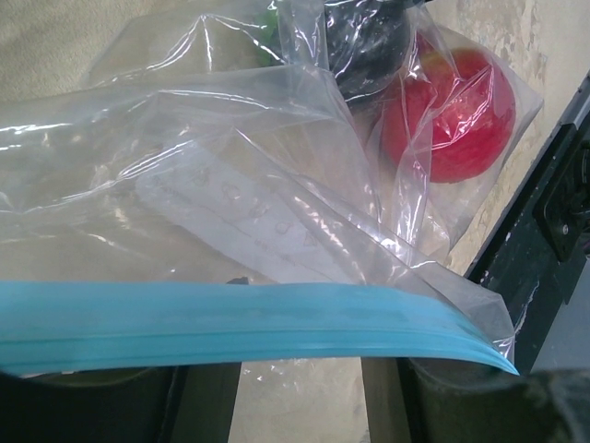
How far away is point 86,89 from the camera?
0.517 feet

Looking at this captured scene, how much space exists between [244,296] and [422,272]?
185 millimetres

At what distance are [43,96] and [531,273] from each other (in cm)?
36.7

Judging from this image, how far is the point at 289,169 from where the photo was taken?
18.8cm

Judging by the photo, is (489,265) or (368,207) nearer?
(368,207)

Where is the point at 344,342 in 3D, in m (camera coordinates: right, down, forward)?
(0.011, 0.026, 0.085)

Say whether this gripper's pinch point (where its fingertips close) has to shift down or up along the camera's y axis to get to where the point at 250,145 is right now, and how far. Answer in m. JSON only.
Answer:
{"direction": "up", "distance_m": 0.059}

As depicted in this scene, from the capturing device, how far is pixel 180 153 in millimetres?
169

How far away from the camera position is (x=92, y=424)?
0.166 ft

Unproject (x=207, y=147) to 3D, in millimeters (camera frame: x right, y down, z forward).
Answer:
(-37, -32, 174)

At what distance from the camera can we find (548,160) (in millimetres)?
363

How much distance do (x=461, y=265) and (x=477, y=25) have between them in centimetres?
18.9

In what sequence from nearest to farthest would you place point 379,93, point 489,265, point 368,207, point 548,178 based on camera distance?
point 379,93 → point 368,207 → point 489,265 → point 548,178

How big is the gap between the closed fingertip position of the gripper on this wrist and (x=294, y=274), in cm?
3.9

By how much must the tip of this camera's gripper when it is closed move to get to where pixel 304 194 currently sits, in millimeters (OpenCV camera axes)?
(2, -38, 42)

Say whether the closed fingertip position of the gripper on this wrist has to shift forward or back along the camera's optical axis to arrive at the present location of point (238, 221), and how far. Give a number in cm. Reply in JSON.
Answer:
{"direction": "forward", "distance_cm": 3.0}

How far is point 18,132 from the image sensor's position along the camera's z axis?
14.3 cm

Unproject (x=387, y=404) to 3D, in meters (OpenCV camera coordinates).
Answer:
(0.020, 0.039, 0.083)

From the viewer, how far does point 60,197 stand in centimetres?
14.9

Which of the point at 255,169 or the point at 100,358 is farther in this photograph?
the point at 255,169

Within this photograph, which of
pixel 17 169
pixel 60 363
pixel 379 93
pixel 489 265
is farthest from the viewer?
pixel 489 265

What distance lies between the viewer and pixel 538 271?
34.4 cm

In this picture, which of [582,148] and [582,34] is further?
[582,34]

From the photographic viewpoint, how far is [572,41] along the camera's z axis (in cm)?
39.8

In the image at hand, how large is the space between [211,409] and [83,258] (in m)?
0.087

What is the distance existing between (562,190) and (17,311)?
418 millimetres

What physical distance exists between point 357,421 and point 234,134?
0.592ft
